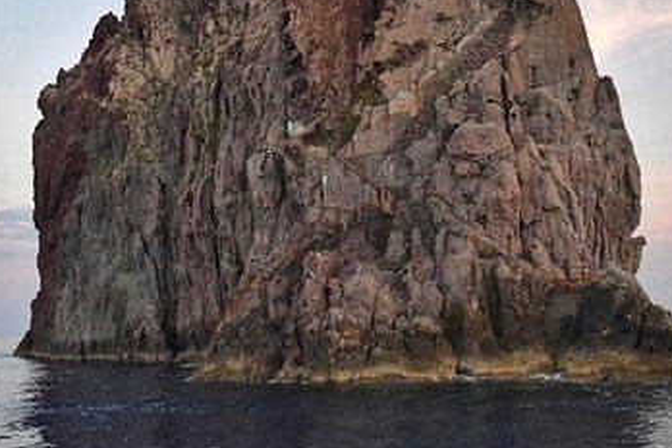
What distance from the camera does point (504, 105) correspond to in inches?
2935

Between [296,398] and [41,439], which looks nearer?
[41,439]

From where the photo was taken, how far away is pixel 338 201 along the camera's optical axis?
75171 mm

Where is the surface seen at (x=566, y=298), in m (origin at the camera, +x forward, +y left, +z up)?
(64.71, -14.06, -4.50)

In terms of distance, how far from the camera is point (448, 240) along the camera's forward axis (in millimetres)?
66711

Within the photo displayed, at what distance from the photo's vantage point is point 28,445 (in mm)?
45664

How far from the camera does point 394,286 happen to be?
2625 inches

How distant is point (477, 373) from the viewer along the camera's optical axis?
63872 mm

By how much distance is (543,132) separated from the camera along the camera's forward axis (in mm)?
75568

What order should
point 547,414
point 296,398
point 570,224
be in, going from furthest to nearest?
1. point 570,224
2. point 296,398
3. point 547,414

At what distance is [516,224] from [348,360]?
1464 cm

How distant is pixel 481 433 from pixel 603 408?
9.34 meters

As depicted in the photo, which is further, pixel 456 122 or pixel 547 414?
pixel 456 122

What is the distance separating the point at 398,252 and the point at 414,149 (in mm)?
8705

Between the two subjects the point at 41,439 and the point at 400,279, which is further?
the point at 400,279

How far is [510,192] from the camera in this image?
228ft

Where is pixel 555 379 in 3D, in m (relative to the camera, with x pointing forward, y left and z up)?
(62.20, -12.76, -9.00)

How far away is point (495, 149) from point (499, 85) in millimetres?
6216

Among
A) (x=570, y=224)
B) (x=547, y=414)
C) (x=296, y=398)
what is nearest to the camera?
(x=547, y=414)

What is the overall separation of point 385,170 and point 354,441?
35.8 m

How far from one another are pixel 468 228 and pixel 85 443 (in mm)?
30788

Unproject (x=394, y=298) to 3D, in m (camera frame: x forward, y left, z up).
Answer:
(66.05, -3.67, -4.58)

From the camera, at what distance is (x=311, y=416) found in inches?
1967
